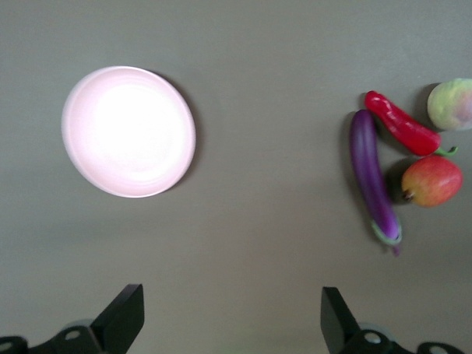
Input: If the photo were a map with north at the top, would the chili located at <423, 141> be north of the long purple eggplant?
Output: yes
Input: If this image were displayed mirrored, would the pink plate located at <128, 131> show up on the left or right half?
Output: right
Input: With scissors working down from the picture's top, which of the chili located at <423, 141> or the long purple eggplant do they reach first?
Output: the chili
Input: Does the long purple eggplant lie within pixel columns width / 2 to width?
Output: yes
